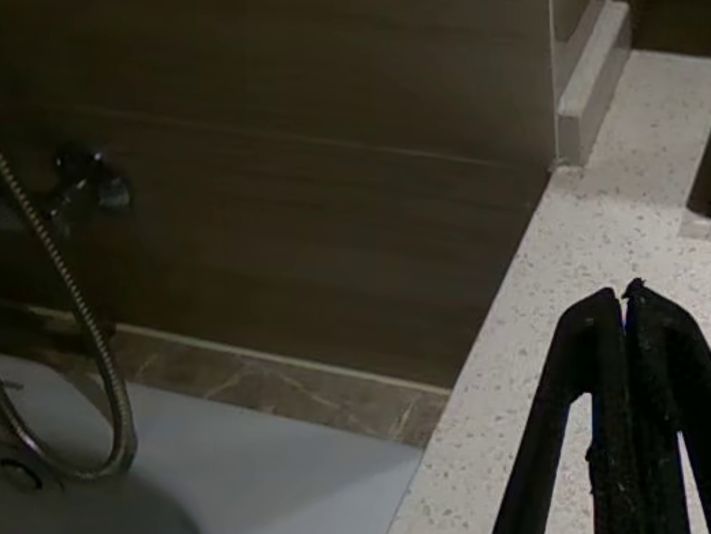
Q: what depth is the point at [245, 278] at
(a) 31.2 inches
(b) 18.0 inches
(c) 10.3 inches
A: a
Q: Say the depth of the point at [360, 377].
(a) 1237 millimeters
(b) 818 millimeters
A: b
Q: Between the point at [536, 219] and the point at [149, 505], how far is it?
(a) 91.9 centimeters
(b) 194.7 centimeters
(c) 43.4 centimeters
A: c
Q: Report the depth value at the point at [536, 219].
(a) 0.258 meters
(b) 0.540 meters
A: b
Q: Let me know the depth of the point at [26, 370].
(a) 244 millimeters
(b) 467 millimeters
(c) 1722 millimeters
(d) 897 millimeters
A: d
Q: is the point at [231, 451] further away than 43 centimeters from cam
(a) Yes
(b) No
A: a
